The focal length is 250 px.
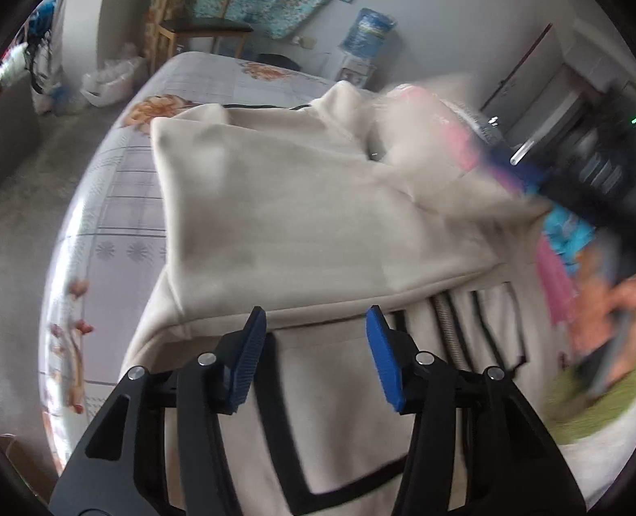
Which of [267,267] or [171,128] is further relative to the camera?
[171,128]

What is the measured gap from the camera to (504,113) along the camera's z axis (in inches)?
72.15

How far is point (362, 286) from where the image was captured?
6.93 inches

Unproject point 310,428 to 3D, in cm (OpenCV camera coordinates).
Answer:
(-0.4, 10.0, 12.1)

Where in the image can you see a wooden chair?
(203,29)

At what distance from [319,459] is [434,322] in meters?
0.148

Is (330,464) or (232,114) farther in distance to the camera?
(232,114)

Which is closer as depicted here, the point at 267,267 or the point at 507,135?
the point at 267,267

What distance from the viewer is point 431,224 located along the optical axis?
0.260m

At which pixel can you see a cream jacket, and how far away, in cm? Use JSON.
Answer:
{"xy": [299, 219], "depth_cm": 18.3}

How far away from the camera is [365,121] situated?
0.940 feet

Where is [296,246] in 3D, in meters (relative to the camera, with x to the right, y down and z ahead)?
(-0.014, -0.008, 0.169)

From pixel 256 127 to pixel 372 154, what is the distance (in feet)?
0.497

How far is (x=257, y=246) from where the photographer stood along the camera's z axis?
154 mm

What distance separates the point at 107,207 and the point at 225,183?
9.9cm

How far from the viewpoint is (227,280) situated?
0.135 meters

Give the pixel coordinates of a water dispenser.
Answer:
(366,25)

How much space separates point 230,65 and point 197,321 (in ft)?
1.472

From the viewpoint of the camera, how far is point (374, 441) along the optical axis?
129mm

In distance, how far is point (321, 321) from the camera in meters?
0.158
